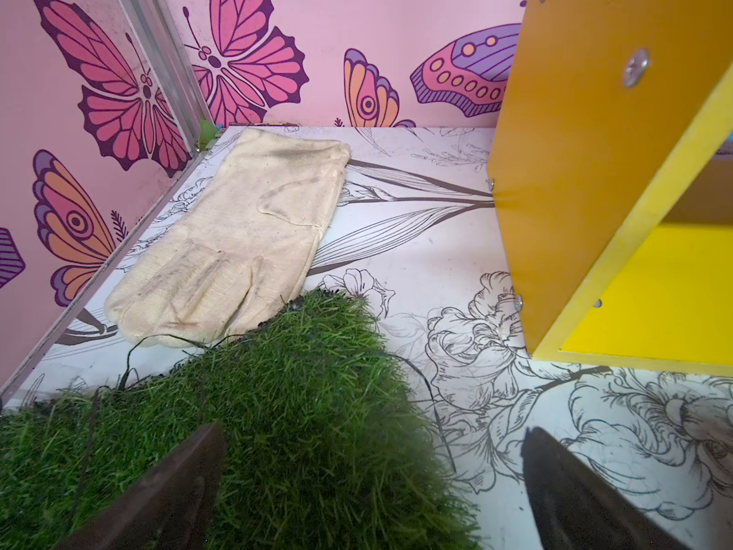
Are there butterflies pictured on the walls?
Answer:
Yes, several colorful ones.
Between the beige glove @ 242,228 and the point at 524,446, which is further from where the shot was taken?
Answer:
the beige glove @ 242,228
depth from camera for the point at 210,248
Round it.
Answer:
10 inches
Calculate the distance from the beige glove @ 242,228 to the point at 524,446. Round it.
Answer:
10 inches
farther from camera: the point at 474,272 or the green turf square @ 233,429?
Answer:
the point at 474,272
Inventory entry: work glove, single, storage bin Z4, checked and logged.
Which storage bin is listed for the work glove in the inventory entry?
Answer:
The entry lists storage bin Z4.
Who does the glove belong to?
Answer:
The photo can't tell me that.
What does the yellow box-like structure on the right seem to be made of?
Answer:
It seems to be made of painted wood or board.
